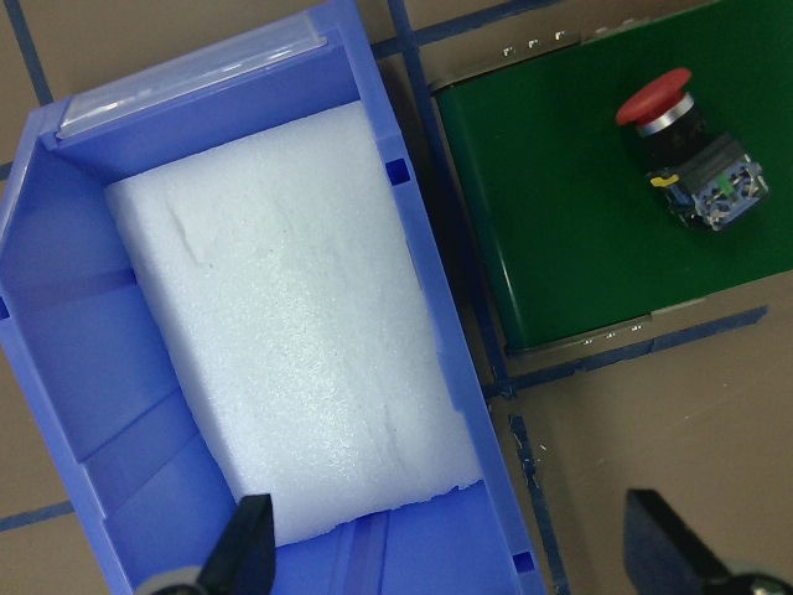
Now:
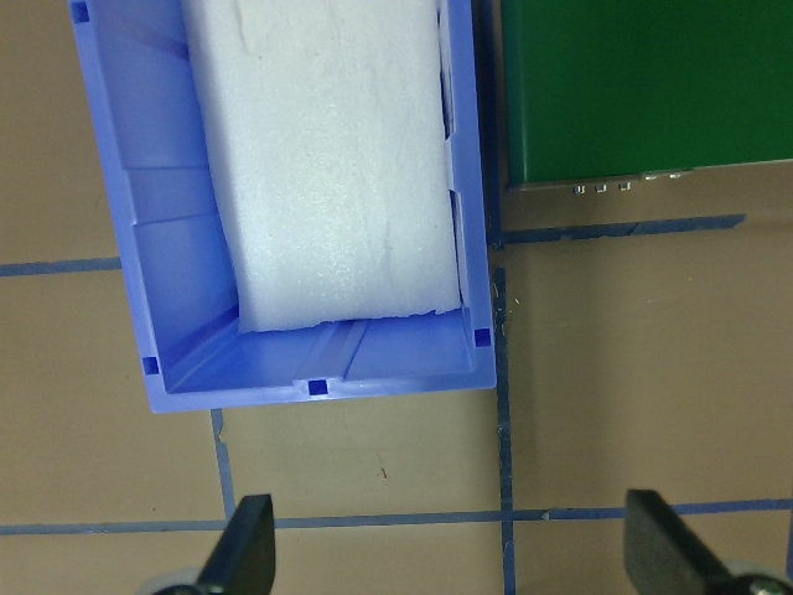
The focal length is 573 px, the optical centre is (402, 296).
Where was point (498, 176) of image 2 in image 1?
[492, 324]
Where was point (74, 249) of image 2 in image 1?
[56, 494]
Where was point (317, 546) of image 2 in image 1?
out of view
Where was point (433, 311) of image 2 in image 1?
[455, 488]
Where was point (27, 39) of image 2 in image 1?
out of view
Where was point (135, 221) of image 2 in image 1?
[105, 515]
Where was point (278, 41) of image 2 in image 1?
[226, 245]
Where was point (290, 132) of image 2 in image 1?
[260, 334]
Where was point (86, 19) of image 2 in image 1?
[6, 315]
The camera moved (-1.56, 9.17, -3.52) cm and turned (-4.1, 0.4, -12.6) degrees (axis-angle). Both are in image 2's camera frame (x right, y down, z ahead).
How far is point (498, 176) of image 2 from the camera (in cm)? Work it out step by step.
Same point in image 1: (492, 324)
Lens distortion: small
Without the rotation = (492, 324) rotated by (4.1, -0.4, 12.6) degrees = (484, 302)
Shift in y = 302 - 176 = 126 px
Pixels from centre = 302 - 296 = 6 px
Depth = (focal length * move down - pixels from centre * move ahead) / shift = (573 * 9.17 - 6 * (-3.52)) / 126 = (5254.41 - (-21.12)) / 126 = 5275.53 / 126 = 41.9 cm
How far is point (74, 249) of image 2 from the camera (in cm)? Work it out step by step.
Same point in image 1: (56, 494)
Lens distortion: small
Without the rotation = (56, 494) rotated by (4.1, -0.4, 12.6) degrees = (26, 371)
Shift in y = 371 - 249 = 122 px
Pixels from centre = 371 - 296 = 75 px
Depth = (focal length * move down - pixels from centre * move ahead) / shift = (573 * 9.17 - 75 * (-3.52)) / 122 = (5254.41 - (-264)) / 122 = 5518.41 / 122 = 45.2 cm
